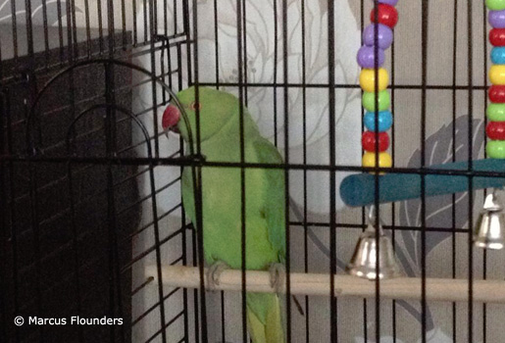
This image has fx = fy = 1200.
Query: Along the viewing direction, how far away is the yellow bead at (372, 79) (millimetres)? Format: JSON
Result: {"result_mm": 578}
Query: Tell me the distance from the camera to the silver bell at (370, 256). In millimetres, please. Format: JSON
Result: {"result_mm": 579}
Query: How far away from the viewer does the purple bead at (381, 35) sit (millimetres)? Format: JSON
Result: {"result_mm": 574}
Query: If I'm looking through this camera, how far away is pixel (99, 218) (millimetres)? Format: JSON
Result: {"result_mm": 699}
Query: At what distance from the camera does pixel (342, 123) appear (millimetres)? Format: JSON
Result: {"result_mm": 754}
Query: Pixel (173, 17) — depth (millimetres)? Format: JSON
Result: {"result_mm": 771}
